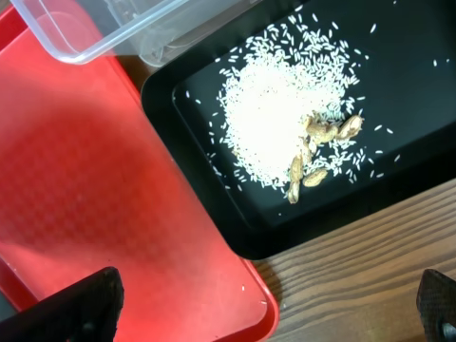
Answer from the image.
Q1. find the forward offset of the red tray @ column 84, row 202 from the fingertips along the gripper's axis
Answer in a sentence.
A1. To be level with the red tray @ column 84, row 202, the gripper must still advance 21.8 centimetres.

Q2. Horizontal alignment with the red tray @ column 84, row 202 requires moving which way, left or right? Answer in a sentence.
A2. To center on the red tray @ column 84, row 202, the arm must translate left.

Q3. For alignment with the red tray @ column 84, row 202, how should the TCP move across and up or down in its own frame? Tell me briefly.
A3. Go 20.5 centimetres to the left and 10.1 centimetres down.

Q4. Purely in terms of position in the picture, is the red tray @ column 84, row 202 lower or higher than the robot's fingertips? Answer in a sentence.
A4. The red tray @ column 84, row 202 is higher in the picture.

